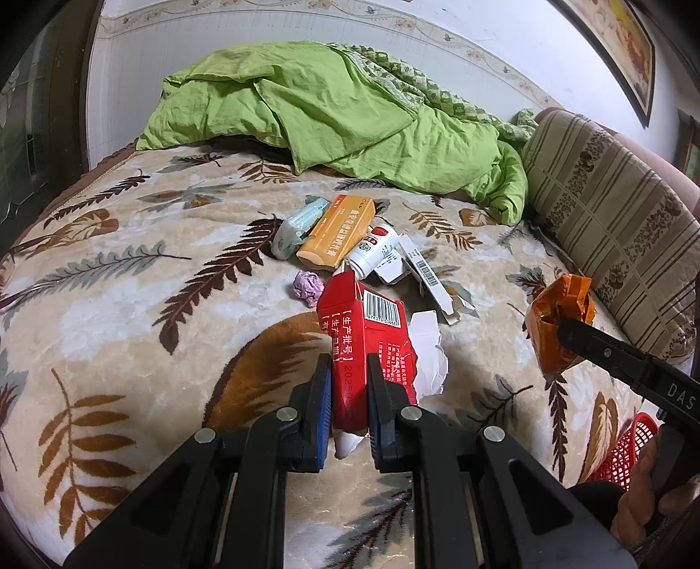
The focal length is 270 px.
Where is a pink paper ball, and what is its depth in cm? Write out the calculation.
Pixel: (309, 286)
Endpoints: (301, 300), (314, 273)
Apparent size = √((314 - 301)² + (300 - 273)²) = 30 px
True size ≈ 2.7 cm
Depth = focal length × true size / apparent size = 270 × 2.7 / 30 = 24.3 cm
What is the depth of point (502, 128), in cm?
64.9
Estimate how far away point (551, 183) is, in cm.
55.9
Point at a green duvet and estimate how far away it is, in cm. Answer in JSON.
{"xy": [332, 113], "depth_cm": 46.1}
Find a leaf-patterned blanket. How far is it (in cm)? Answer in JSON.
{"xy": [131, 307], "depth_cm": 17.9}
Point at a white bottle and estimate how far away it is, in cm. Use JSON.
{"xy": [371, 254], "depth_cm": 26.0}
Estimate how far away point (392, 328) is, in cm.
14.8
